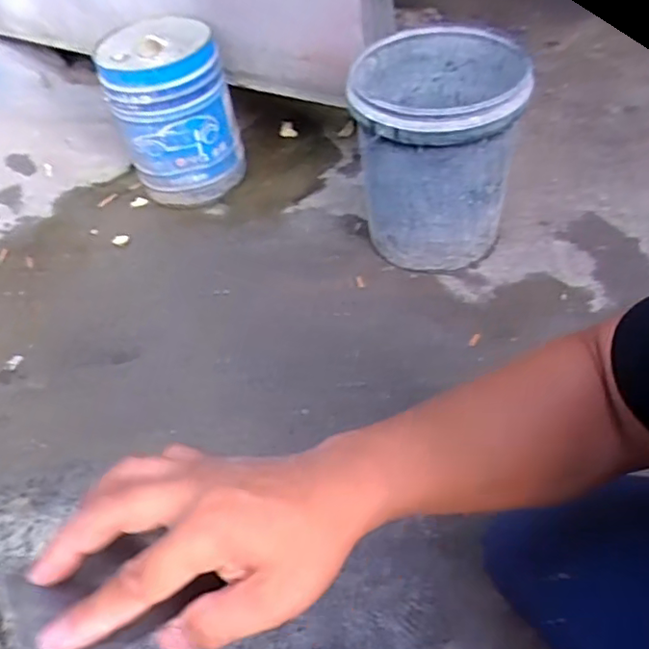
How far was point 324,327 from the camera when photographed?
1.17 meters

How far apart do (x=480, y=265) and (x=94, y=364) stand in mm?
799

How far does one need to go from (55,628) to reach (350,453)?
6.07 inches

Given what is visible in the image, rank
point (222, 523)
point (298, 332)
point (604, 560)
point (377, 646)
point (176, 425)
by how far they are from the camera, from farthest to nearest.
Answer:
point (298, 332)
point (176, 425)
point (377, 646)
point (604, 560)
point (222, 523)

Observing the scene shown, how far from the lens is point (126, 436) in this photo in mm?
1027

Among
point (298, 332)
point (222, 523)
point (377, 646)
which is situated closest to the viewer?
point (222, 523)

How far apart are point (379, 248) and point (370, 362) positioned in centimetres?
29.4

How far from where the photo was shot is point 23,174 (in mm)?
1584

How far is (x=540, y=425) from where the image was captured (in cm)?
35.4

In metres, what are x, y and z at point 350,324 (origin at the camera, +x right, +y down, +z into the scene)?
(0.051, -0.001, 1.162)

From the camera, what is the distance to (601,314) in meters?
1.14

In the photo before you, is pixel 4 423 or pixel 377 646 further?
pixel 4 423

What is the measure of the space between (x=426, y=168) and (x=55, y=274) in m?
0.88

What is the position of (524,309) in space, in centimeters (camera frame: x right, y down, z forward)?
(38.4, -2.9, 115.4)

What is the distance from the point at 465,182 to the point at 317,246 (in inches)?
16.27

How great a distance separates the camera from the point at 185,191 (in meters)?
1.47

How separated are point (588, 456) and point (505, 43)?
988 millimetres

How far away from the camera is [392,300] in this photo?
118.8 cm

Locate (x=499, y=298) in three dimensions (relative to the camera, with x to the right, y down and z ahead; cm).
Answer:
(34.4, -5.2, 117.9)

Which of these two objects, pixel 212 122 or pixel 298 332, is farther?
pixel 212 122

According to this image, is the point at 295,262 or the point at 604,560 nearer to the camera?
the point at 604,560

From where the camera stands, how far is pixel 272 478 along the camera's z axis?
0.29 m

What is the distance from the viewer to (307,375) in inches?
42.72
